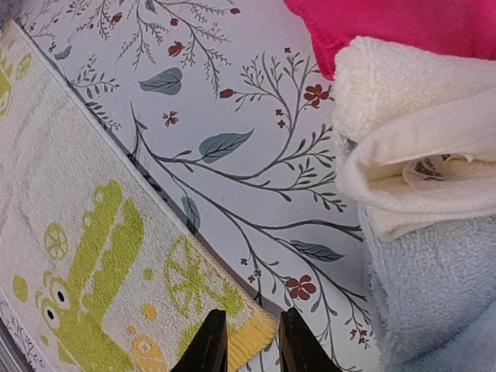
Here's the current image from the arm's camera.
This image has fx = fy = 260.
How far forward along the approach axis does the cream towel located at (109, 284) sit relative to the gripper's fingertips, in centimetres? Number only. 5.3
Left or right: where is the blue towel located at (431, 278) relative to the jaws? right
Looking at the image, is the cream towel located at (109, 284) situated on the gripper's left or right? left
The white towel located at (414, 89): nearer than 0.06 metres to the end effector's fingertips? no
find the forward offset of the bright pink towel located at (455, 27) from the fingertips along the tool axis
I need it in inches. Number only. 2.0
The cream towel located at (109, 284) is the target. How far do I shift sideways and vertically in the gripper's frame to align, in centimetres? left: 10.0, down: 4.5
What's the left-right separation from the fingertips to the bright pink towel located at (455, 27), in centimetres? right: 10.2
